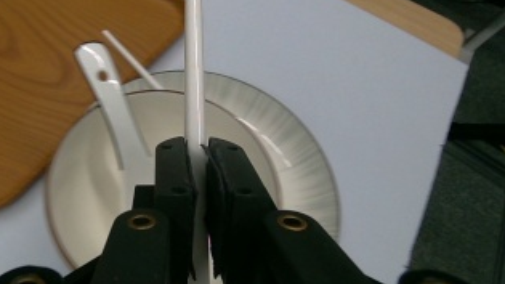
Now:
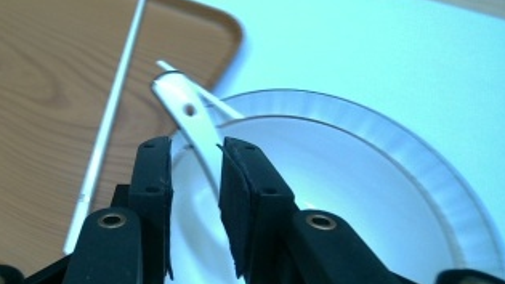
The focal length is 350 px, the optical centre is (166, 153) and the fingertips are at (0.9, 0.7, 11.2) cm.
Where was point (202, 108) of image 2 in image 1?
[116, 75]
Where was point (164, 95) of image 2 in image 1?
[84, 59]
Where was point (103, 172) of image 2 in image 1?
[45, 124]
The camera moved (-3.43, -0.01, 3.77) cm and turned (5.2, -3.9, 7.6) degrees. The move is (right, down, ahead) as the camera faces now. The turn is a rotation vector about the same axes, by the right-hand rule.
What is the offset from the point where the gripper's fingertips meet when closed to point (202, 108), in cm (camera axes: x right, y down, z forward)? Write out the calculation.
Same point in image 1: (116, 75)
Lens distortion: small
Without the rotation = (116, 75) rotated by (-5.2, 3.9, -7.6) degrees = (133, 114)
Parallax in x = 133 - 202 = -69 px
Pixels from centre = 133 - 166 = -33 px
Depth = (focal length * move right - pixels from centre * move ahead) / parallax = (350 * (-3.43) - (-33) * 3.77) / (-69) = (-1200.5 - (-124.41)) / (-69) = -1076.09 / (-69) = 15.6 cm
Right of the camera = (x - centre x) * depth / focal length = (202 - 166) * 15.6 / 350 = 1.6 cm
Down from the camera = (y - centre y) * depth / focal length = (108 - 153) * 15.6 / 350 = -2.0 cm
From the fingertips = (right, down, depth) - fingertips = (1.6, -2.0, 15.6) - (0.9, 0.7, 11.2) = (0.7, -2.7, 4.4) cm
Between the fingers? no
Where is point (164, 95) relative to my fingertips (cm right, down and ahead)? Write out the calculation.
Same point in image 1: (84, 59)
Lens distortion: small
Without the rotation = (84, 59) rotated by (-5.2, 3.9, -7.6) degrees = (101, 103)
Parallax in x = 101 - 164 = -63 px
Pixels from centre = 101 - 166 = -65 px
Depth = (focal length * move right - pixels from centre * move ahead) / parallax = (350 * (-3.43) - (-65) * 3.77) / (-63) = (-1200.5 - (-245.05)) / (-63) = -955.45 / (-63) = 15.2 cm
Right of the camera = (x - centre x) * depth / focal length = (164 - 166) * 15.2 / 350 = -0.1 cm
Down from the camera = (y - centre y) * depth / focal length = (95 - 153) * 15.2 / 350 = -2.5 cm
From the fingertips = (right, down, depth) - fingertips = (-0.1, -2.5, 15.2) - (0.9, 0.7, 11.2) = (-1.0, -3.2, 4.0) cm
Between the fingers? no
